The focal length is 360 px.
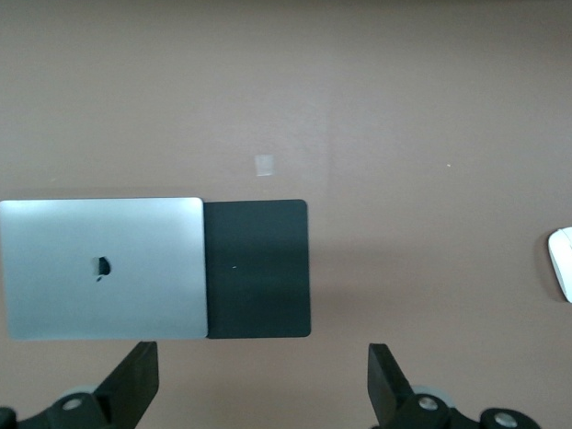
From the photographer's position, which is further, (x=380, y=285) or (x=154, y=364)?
(x=380, y=285)

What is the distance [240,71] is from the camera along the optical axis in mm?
507

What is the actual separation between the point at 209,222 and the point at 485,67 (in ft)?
1.48

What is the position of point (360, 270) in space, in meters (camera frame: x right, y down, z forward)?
(0.110, 0.082, 0.524)

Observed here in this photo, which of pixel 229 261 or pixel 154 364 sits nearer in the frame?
pixel 154 364

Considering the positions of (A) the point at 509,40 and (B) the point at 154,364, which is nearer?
(B) the point at 154,364

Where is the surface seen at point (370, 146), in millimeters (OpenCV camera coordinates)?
(121, -97, 511)

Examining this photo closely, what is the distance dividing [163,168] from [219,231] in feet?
0.41

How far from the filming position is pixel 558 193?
510mm

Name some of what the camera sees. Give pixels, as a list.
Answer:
- mouse (565, 262)

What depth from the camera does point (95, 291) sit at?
52.2cm

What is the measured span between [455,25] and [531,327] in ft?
1.48

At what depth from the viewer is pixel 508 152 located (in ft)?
1.67

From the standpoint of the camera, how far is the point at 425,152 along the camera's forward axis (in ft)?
1.67

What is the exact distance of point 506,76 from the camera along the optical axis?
1.640 ft

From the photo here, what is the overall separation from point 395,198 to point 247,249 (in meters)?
0.23

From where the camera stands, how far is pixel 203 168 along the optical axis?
1.702ft

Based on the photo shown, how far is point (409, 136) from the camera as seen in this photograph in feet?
1.67
